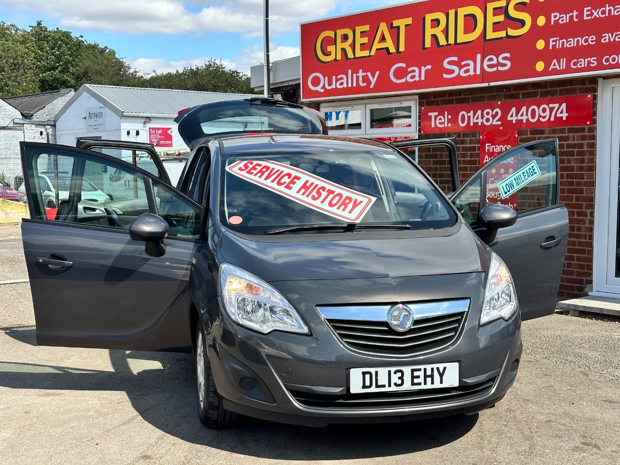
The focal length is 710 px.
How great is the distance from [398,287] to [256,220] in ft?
3.66

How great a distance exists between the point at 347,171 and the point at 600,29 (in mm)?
4365

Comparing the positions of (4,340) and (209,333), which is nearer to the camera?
(209,333)

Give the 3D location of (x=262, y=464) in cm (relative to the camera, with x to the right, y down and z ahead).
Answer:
(-24, 120, 369)

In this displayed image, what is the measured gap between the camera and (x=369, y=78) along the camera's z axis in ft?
33.8

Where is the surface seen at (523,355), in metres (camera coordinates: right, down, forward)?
(1.78, 1.02, 5.94)

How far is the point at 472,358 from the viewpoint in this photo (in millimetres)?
3637

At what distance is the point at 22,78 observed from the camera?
249ft

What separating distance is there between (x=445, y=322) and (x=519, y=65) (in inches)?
226

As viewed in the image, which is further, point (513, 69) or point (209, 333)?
point (513, 69)

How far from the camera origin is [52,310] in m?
4.61

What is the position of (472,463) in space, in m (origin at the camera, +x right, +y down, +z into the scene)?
(0.83, 1.19, 3.66)

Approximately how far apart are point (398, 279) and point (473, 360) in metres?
0.56

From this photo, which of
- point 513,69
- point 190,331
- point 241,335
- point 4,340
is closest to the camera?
point 241,335

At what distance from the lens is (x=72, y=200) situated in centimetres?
493

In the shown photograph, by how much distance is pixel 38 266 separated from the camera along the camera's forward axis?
4.56 m

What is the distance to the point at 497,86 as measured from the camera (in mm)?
8977

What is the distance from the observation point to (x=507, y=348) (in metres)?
3.81

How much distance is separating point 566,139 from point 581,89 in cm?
58

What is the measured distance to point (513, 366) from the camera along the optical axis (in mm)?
3908

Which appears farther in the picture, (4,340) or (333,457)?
(4,340)

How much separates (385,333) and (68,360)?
3.45 m

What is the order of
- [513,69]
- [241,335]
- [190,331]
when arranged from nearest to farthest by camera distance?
[241,335] → [190,331] → [513,69]
